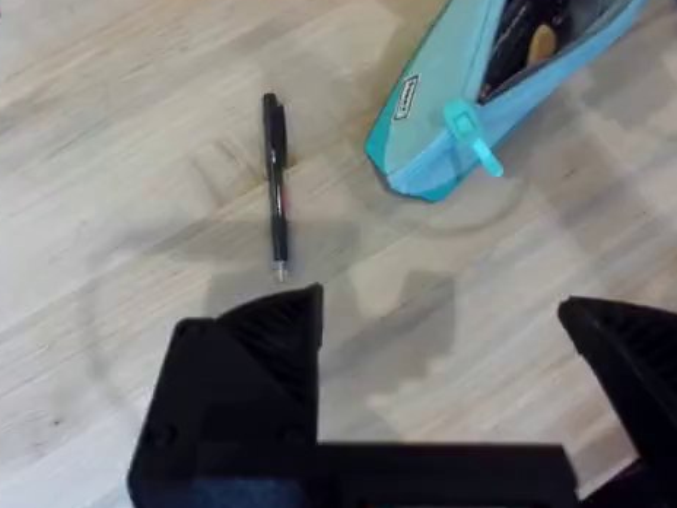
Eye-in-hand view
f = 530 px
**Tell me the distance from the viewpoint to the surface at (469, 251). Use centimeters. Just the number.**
44

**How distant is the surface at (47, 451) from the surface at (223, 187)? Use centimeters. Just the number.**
23

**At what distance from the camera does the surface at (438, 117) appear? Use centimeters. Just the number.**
34

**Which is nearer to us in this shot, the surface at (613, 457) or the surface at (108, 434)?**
surface at (108, 434)

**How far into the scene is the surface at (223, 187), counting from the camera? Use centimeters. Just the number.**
40

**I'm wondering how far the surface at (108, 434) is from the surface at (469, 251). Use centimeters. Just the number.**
31

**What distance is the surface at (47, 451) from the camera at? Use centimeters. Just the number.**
38

